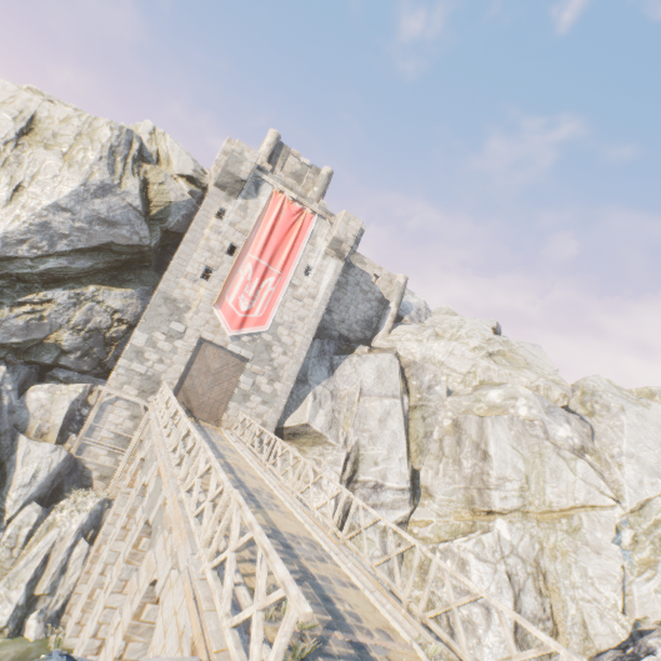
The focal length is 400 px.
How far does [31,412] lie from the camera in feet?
59.6

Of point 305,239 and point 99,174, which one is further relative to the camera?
point 305,239

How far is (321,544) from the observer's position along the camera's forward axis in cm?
998

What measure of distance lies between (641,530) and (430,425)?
35.3 ft

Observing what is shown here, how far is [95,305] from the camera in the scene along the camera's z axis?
19.9m

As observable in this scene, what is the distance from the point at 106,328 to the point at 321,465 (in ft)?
45.2

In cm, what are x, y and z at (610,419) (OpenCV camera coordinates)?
(1569, 490, 2327)

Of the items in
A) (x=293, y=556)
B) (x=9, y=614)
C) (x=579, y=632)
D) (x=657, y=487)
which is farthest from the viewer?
(x=657, y=487)

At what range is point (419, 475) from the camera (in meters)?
24.0

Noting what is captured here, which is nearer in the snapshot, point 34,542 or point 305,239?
point 34,542

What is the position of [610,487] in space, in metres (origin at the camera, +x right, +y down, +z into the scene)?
(13.51, 7.53, 20.25)

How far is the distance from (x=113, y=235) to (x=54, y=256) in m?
2.88

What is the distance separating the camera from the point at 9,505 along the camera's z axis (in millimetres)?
16157

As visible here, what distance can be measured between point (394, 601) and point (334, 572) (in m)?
1.27

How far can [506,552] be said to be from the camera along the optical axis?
19405mm

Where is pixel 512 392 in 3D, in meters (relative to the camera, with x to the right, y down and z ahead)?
(11.20, 3.76, 25.23)

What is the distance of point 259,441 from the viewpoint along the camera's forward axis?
74.5 feet

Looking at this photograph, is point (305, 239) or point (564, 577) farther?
point (305, 239)

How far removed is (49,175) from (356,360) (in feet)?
65.3

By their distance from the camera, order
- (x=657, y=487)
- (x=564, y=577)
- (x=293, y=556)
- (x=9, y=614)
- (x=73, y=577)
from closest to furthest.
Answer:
(x=293, y=556)
(x=9, y=614)
(x=73, y=577)
(x=564, y=577)
(x=657, y=487)

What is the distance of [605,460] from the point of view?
21554 millimetres

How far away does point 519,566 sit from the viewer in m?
19.0

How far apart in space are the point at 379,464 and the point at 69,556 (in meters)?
15.2
